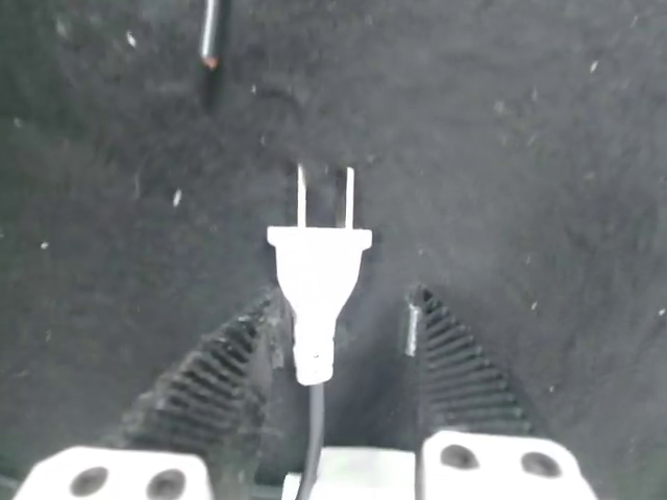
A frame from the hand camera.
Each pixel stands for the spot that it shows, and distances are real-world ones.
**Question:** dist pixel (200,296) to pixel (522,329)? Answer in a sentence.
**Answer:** Pixel (522,329) lies at a distance from pixel (200,296) of about 90 mm.

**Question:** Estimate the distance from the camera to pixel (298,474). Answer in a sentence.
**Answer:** From the viewpoint of this photo, pixel (298,474) is 148 mm away.

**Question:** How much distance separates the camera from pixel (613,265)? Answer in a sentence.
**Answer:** Judging by eye, pixel (613,265) is 129 mm from the camera.

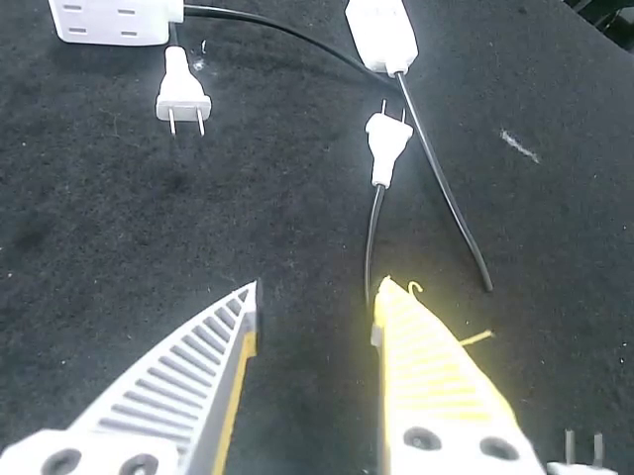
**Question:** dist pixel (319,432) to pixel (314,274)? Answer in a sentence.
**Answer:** Pixel (314,274) lies at a distance from pixel (319,432) of about 64 mm.

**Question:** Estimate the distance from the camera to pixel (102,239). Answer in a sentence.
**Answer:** From the viewpoint of this photo, pixel (102,239) is 177 mm away.

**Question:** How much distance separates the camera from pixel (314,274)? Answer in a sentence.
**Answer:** Judging by eye, pixel (314,274) is 199 mm from the camera.

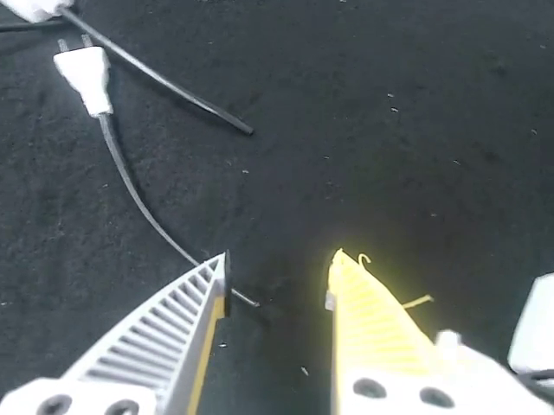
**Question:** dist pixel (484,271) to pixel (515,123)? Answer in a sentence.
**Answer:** Pixel (515,123) lies at a distance from pixel (484,271) of about 95 mm.

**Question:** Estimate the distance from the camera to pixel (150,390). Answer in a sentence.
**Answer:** From the viewpoint of this photo, pixel (150,390) is 73 mm away.

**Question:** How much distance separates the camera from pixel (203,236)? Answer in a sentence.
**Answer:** Judging by eye, pixel (203,236) is 184 mm from the camera.

